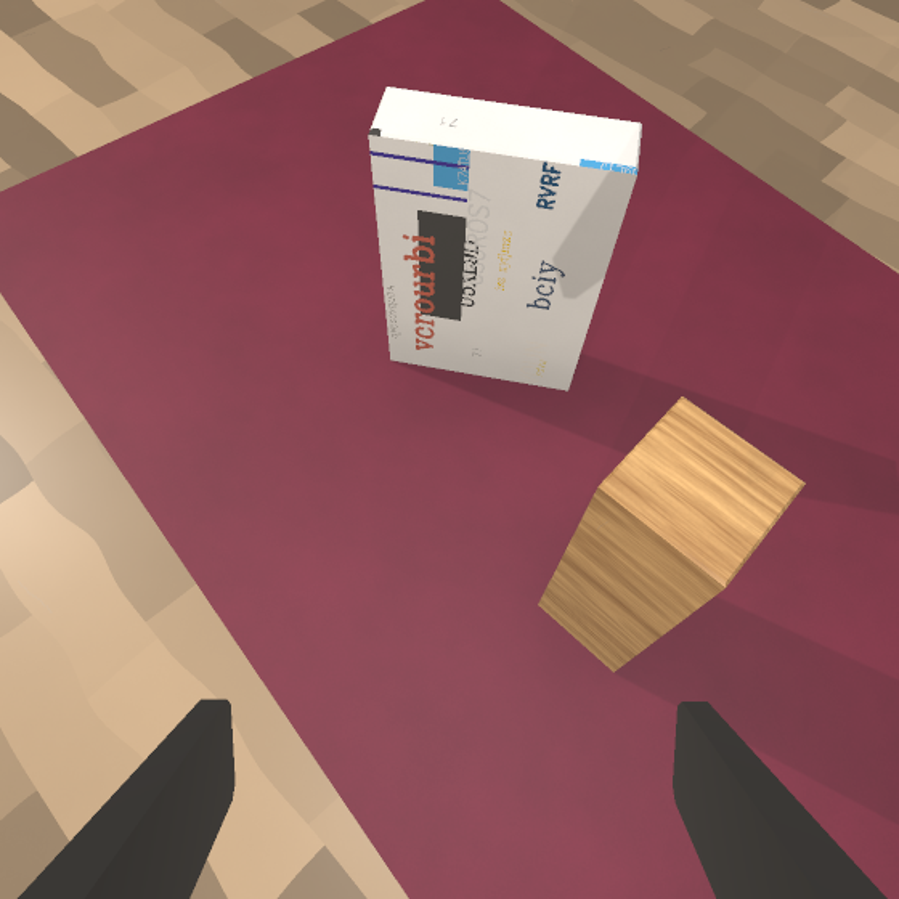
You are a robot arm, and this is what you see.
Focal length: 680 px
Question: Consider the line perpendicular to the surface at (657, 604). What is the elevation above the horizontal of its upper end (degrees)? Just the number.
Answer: 0

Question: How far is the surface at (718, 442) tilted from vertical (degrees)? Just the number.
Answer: 90

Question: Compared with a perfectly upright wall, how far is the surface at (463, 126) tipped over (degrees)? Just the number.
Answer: 90

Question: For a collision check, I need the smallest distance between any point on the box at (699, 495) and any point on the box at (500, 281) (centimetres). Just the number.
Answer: 7.0

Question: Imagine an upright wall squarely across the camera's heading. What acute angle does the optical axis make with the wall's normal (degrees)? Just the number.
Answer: 62

